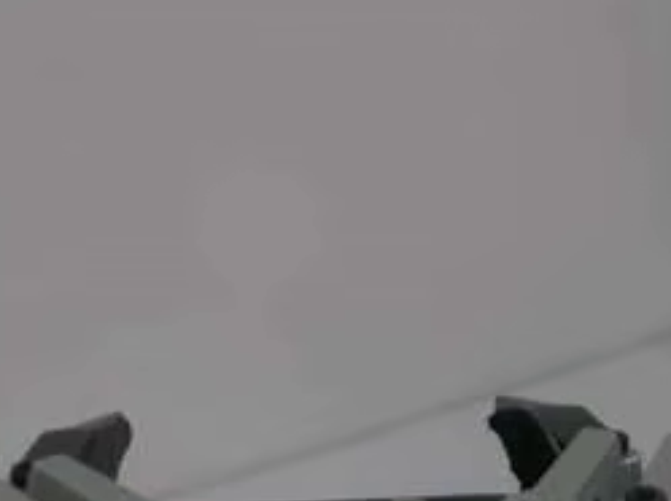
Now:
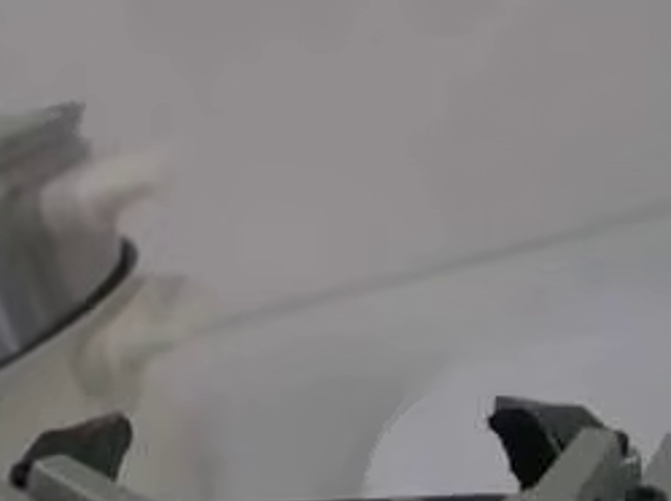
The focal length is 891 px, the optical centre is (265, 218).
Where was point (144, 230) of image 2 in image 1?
out of view
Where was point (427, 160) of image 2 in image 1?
[298, 324]
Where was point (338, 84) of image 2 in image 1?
[187, 241]
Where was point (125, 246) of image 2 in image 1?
out of view
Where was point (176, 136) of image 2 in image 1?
out of view
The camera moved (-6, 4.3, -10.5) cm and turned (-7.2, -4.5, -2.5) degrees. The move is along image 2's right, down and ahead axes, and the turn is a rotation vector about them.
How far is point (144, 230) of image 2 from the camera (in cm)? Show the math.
In image 1: out of view, so can't triangulate
Depth by eye: about 71.7 cm
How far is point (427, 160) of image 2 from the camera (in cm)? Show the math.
In image 1: (298, 324)
Lens distortion: small
Corrected for the turn = (298, 324) rotated by (7.2, 4.5, 2.5) degrees = (366, 215)
Parallax in x = 366 - 427 = -61 px
Pixels from centre = 366 - 265 = 101 px
Depth = (focal length * move right - pixels from centre * move ahead) / parallax = (891 * (-6) - 101 * (-10.5)) / (-61) = (-5346 - (-1060.5)) / (-61) = -4285.5 / (-61) = 70.3 cm
